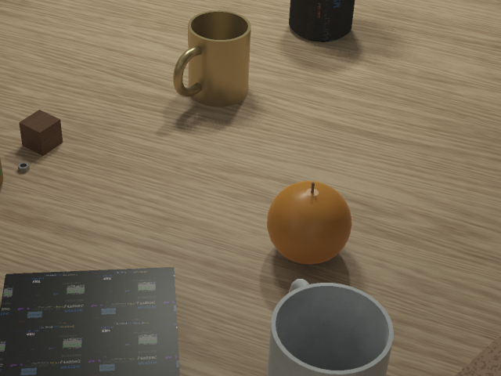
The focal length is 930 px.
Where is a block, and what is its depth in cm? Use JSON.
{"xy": [41, 132], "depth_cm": 91.2}
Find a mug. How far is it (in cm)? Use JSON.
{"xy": [329, 333], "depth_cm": 67.9}
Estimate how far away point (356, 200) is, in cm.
89.3
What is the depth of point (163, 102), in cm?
101.1
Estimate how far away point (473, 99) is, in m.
1.038
